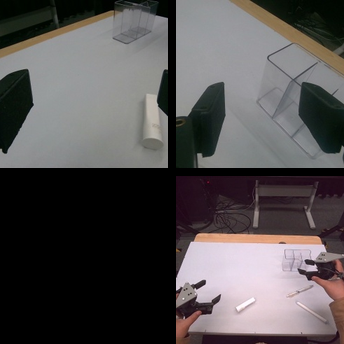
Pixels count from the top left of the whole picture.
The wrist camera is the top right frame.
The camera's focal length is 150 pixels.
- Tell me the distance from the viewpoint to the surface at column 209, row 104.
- 7.0 cm
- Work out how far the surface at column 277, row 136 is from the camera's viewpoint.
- 23.7 cm
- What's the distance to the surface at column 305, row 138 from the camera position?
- 24.3 cm
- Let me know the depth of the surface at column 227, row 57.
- 32.8 cm
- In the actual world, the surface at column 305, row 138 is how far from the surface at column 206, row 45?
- 27.8 cm
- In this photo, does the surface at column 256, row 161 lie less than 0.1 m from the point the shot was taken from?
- No
